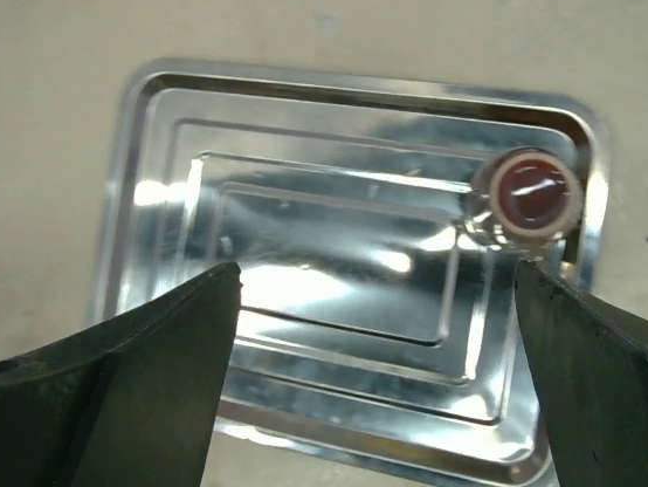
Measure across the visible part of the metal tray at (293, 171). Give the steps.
Actual size: about 26.2 cm
Edges: (325, 456), (371, 77)
Apparent size = sqrt((371 - 325)^2 + (456 - 77)^2) = 382 px
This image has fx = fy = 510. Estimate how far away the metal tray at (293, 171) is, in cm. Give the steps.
Distance from the camera = focal length * actual size / apparent size = 510 * 26.2 / 382 = 35.0 cm
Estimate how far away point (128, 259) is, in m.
0.383
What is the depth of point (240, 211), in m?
0.370
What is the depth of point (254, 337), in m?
0.364
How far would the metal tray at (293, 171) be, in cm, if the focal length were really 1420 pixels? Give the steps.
Distance from the camera = focal length * actual size / apparent size = 1420 * 26.2 / 382 = 97.4 cm
